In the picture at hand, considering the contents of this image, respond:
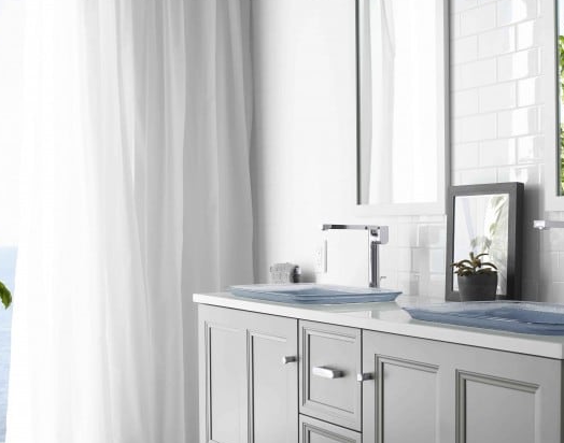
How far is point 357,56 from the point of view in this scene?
3.35 m

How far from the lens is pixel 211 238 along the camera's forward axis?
3.93 m

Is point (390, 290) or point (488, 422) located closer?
point (488, 422)

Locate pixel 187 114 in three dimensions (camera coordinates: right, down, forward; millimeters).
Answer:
(-419, -473, 3935)

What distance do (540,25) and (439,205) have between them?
2.20 ft

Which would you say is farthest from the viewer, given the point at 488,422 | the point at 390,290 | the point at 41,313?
the point at 41,313

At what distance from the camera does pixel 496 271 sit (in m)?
2.56

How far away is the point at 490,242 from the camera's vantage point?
268cm

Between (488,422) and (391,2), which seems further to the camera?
(391,2)

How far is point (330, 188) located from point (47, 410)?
1462mm

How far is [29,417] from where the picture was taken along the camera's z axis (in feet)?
11.5

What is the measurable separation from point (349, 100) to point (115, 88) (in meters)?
1.01

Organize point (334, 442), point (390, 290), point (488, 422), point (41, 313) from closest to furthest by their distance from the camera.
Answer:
point (488, 422) → point (334, 442) → point (390, 290) → point (41, 313)

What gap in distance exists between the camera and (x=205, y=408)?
127 inches

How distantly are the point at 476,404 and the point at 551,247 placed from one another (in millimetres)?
734

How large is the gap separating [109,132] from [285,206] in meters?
0.82

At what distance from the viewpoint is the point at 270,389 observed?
2.81 meters

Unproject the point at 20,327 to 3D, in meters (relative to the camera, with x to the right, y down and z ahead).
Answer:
(-1.05, 0.43, 3.51)

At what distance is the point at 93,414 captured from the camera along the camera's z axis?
3635mm

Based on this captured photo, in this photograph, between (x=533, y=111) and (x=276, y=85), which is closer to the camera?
(x=533, y=111)

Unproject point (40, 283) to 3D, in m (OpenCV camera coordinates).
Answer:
(-0.98, 0.25, 3.57)

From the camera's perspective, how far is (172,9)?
390cm

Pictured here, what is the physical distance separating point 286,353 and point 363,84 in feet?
3.74
